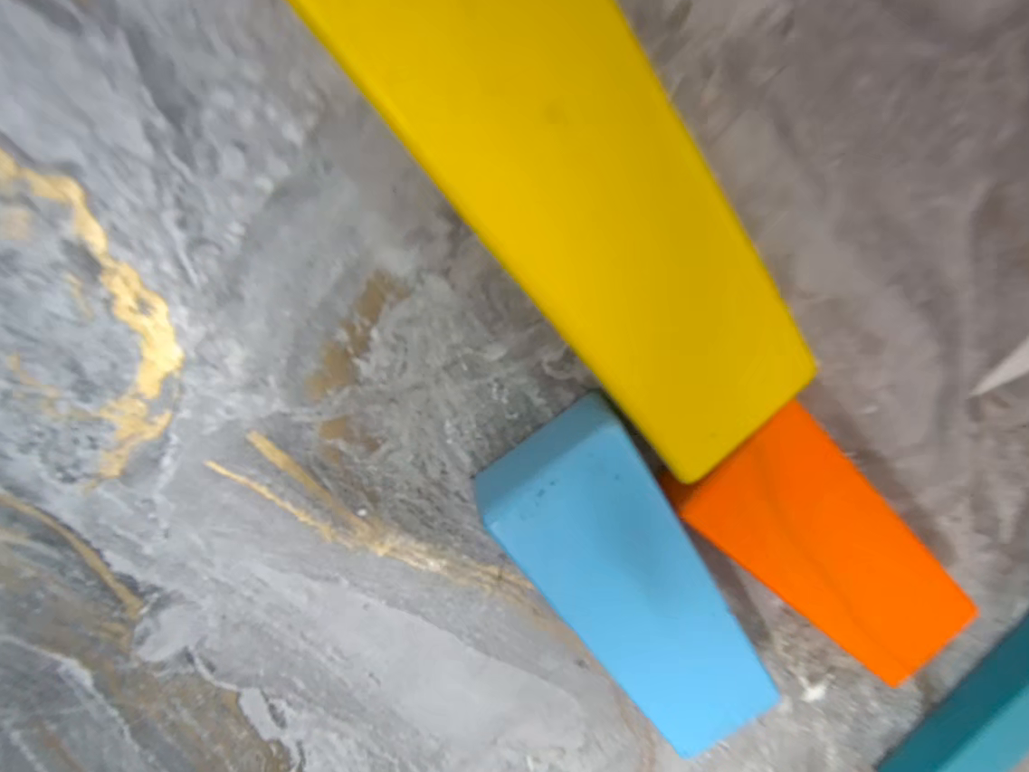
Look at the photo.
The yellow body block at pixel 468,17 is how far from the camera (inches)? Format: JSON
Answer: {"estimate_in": 2.7}
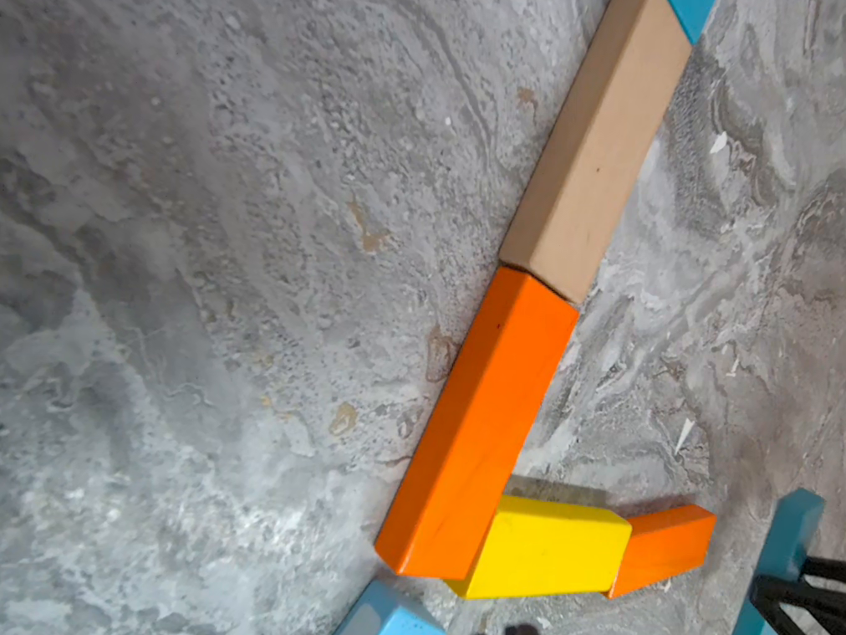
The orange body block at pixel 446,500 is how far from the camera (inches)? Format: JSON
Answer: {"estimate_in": 6.5}
